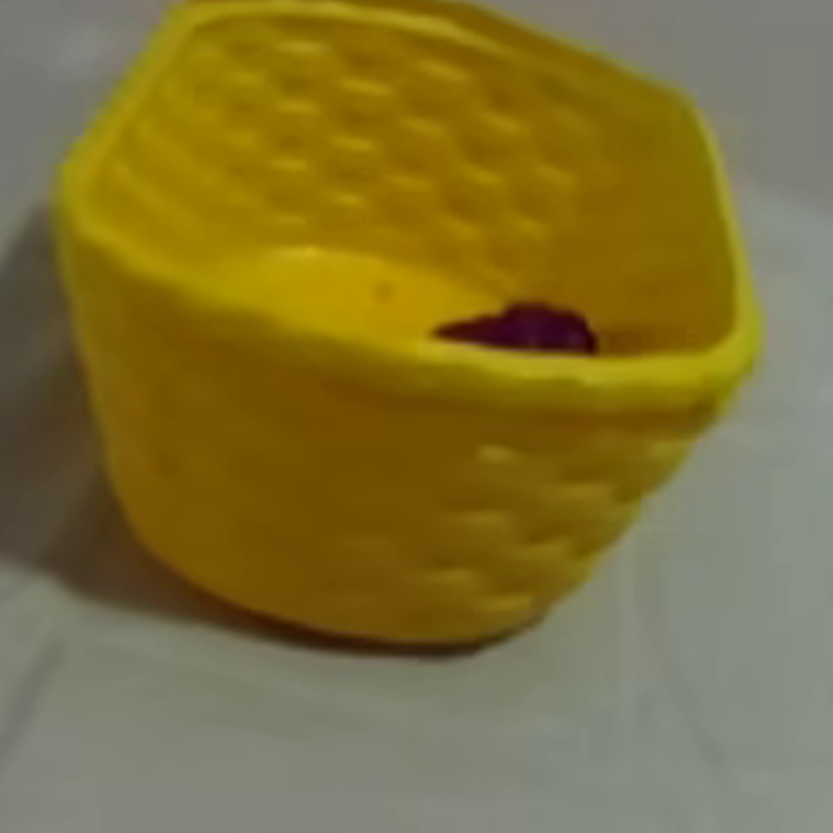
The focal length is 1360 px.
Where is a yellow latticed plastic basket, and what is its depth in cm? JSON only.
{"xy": [350, 465], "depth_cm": 33.3}
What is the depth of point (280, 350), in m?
0.305
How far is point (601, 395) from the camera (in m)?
0.322
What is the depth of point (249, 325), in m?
0.300
